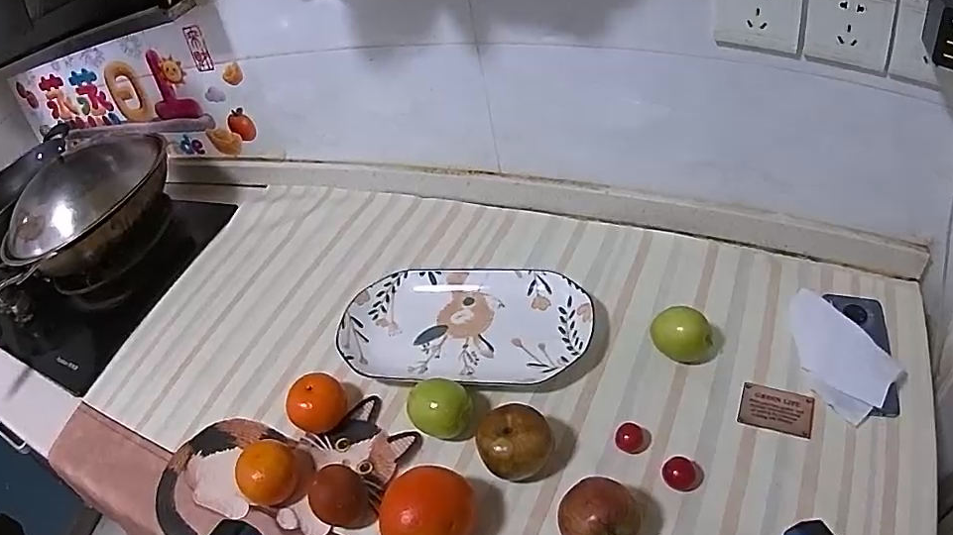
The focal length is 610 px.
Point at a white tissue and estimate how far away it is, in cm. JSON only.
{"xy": [853, 372], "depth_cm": 52.8}
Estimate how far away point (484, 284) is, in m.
0.678
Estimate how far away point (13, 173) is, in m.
0.940
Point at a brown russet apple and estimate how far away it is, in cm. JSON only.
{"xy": [512, 435], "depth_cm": 50.5}
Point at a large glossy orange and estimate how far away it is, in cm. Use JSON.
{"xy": [428, 506], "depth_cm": 46.3}
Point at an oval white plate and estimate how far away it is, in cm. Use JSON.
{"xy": [506, 327], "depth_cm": 64.6}
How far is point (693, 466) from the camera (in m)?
0.507
